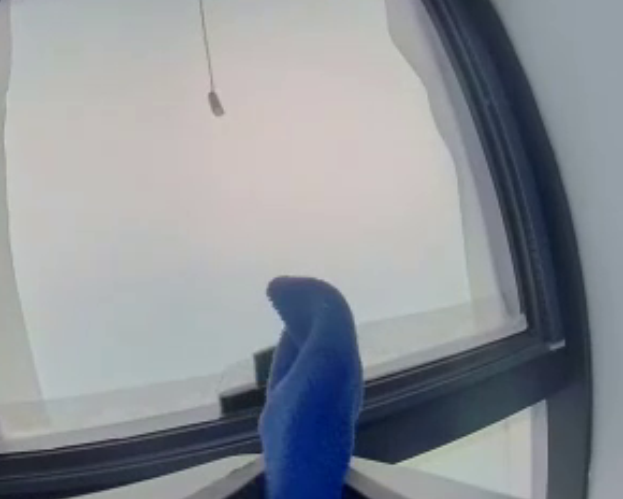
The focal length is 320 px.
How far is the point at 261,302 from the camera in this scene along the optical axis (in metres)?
0.39

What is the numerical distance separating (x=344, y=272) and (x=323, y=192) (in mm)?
109

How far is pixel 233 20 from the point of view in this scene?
457mm

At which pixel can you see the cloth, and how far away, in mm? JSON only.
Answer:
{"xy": [303, 472], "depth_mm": 73}

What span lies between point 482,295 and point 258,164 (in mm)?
376

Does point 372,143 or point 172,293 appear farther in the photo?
point 372,143

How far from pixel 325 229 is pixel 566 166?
0.36m

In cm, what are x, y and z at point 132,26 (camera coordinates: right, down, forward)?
(-26.8, -35.2, 42.3)

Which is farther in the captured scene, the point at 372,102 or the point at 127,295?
the point at 372,102

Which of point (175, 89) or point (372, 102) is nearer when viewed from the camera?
point (175, 89)

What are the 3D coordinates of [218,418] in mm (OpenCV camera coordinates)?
(-102, 182, 314)

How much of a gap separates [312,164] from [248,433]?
13.50 inches

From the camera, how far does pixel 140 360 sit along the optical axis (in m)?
0.35

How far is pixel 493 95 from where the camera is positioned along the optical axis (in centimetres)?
44.4

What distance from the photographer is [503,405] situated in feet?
1.21

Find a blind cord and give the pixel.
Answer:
[213,97]

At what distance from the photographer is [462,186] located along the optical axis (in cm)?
47.8

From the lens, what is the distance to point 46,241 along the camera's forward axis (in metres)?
0.35

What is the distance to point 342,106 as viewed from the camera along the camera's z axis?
464mm
